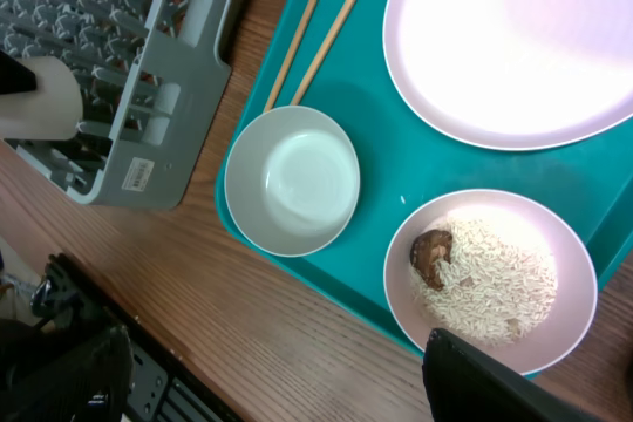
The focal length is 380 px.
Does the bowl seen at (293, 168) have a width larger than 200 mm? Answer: no
